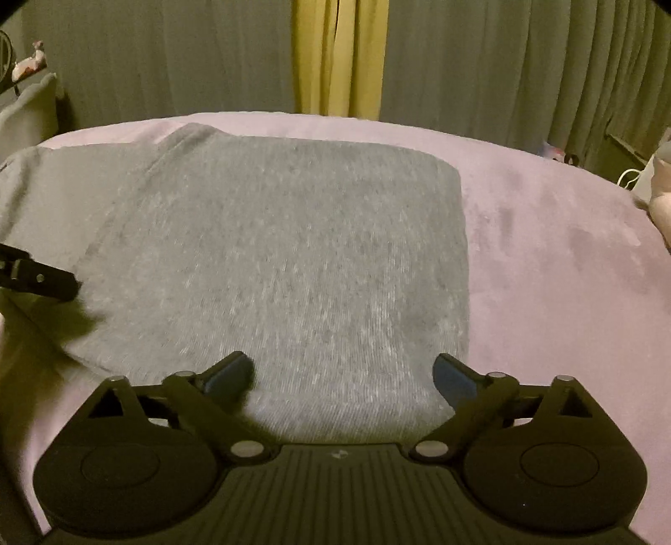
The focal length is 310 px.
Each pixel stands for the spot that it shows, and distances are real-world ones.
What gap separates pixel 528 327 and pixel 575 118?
45.15 inches

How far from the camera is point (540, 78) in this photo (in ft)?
2.502

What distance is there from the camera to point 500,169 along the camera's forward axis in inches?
14.00

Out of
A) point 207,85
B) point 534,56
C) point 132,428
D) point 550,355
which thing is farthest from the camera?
point 207,85

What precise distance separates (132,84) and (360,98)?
98.6 centimetres

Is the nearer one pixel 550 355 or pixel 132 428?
pixel 132 428

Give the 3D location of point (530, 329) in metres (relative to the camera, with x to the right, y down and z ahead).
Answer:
(0.133, 0.034, 0.194)

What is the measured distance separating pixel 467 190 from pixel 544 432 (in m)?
0.301

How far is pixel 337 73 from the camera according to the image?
0.904 m

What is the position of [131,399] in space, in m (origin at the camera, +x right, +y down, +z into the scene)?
(-0.058, 0.032, 0.066)

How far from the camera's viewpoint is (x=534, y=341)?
187 millimetres

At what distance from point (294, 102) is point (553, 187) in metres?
0.963

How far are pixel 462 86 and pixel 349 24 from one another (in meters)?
0.444

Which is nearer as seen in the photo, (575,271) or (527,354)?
(527,354)

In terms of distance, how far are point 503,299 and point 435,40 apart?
1.024m

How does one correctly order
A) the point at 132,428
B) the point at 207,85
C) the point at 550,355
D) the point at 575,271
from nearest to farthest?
the point at 132,428 < the point at 550,355 < the point at 575,271 < the point at 207,85

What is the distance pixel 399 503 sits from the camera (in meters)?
0.043

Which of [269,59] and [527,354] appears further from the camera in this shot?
[269,59]

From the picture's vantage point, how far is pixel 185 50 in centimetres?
82.8

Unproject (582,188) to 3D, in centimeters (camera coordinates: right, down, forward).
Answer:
(36.2, -14.3, 35.6)

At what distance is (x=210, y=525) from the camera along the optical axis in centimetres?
3.5

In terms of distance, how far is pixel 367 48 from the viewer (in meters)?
0.842

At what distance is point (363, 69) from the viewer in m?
0.907
